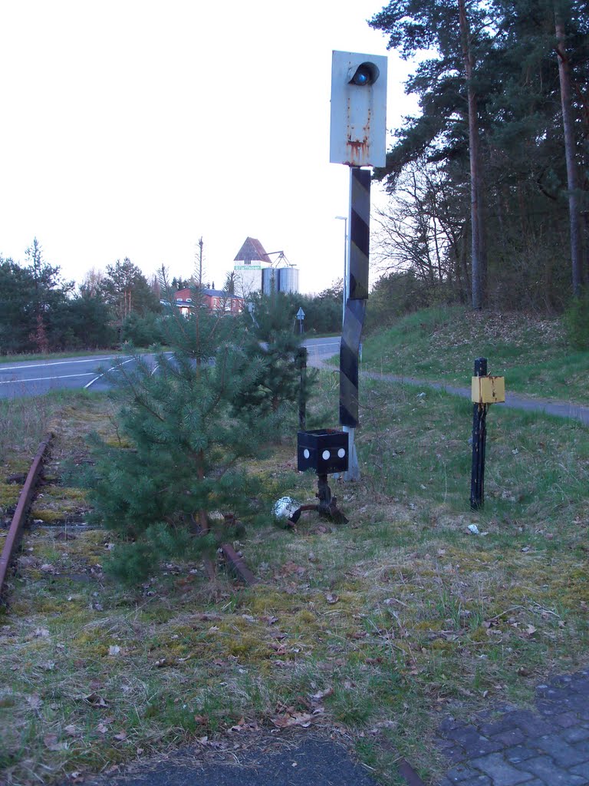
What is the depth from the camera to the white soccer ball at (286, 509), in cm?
705.1
